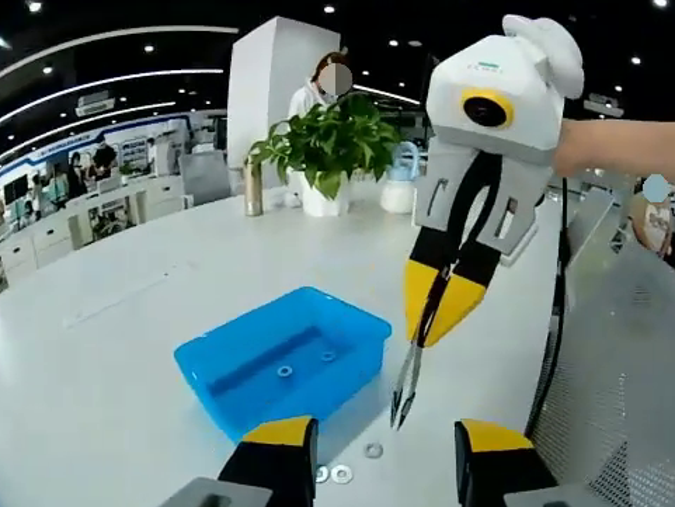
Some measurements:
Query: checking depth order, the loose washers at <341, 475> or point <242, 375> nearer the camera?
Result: The loose washers at <341, 475>
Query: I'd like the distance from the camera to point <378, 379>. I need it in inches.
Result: 10.3 in
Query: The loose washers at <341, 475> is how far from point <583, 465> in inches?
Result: 7.2 in
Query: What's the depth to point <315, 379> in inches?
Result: 7.8 in
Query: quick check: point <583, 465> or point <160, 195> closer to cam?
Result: Point <583, 465>
